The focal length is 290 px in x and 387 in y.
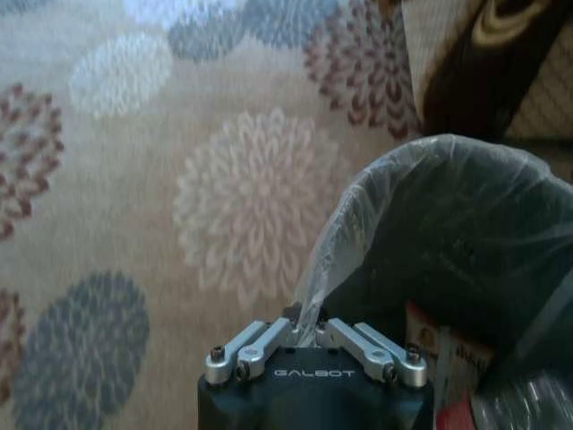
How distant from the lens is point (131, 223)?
57.7 cm

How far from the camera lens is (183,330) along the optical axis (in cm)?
49.3

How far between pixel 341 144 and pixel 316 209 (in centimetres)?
15.4

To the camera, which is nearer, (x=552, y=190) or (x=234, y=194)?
(x=552, y=190)

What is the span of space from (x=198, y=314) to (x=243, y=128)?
13.65 inches

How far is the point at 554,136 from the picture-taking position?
621 mm

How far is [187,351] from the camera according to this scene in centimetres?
48.0

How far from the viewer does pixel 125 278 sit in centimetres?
52.9

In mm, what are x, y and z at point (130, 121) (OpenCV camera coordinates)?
(-387, -173, 694)

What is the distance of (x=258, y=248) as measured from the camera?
56.3 centimetres

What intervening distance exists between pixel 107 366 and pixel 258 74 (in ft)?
1.965

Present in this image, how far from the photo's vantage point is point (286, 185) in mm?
628

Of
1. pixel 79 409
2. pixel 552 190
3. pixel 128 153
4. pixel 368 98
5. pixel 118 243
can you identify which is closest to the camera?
pixel 552 190

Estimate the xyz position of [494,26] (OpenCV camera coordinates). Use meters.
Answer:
(0.331, -0.233, 0.470)

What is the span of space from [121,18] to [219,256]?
699mm

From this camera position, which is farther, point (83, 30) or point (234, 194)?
point (83, 30)

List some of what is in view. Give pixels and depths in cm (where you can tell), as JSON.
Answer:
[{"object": "trash bin", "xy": [448, 260]}, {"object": "floral carpet", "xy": [134, 179], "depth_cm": 62.3}]

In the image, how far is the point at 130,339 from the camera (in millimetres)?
484
